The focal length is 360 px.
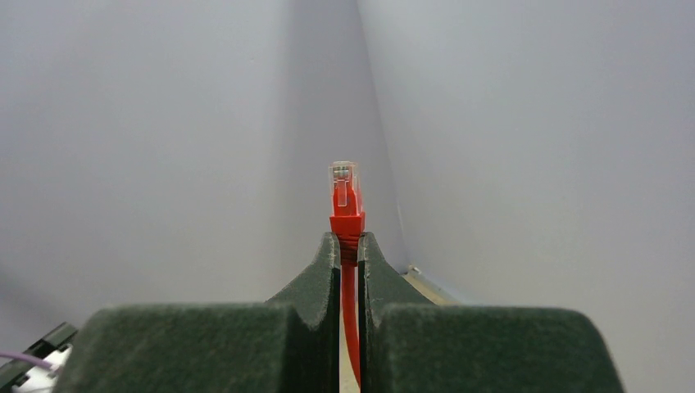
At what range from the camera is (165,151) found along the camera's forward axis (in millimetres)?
739

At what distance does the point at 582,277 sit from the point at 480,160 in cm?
27.2

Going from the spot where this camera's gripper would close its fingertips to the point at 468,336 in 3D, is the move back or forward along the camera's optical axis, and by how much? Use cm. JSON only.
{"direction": "back", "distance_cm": 11.5}

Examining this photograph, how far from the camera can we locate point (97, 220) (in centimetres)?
71.4

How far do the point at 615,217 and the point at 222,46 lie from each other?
777 millimetres

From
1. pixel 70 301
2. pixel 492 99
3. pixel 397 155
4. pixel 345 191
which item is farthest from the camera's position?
pixel 397 155

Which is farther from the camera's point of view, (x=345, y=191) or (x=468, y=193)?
(x=468, y=193)

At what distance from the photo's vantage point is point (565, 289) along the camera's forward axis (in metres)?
0.636

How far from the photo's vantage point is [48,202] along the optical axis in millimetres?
668

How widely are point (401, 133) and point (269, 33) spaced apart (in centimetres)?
39.0

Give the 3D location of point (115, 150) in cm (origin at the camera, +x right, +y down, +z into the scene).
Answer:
(-47.3, -10.1, 69.8)

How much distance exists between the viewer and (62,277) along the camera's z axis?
711mm

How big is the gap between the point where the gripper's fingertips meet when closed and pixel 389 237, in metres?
0.950

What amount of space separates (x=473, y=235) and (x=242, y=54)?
2.128ft

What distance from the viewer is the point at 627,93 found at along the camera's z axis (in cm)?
44.5

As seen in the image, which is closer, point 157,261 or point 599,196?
point 599,196

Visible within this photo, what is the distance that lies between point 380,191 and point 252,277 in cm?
42.2

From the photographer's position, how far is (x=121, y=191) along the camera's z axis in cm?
72.0

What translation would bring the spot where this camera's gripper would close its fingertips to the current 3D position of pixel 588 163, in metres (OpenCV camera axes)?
(0.347, -0.082, 0.371)

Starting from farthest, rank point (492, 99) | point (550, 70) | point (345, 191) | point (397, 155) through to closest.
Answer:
point (397, 155)
point (492, 99)
point (550, 70)
point (345, 191)

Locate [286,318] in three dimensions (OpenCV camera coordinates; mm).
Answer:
(-6, 11, 34)

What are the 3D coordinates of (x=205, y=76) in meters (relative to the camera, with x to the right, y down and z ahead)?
(-0.311, -0.261, 0.739)

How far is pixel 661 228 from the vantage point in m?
0.463

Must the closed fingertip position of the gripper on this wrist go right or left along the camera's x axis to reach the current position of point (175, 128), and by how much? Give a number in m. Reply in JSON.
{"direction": "left", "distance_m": 0.370}

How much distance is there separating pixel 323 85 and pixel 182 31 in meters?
0.318

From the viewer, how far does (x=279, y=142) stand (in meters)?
0.849
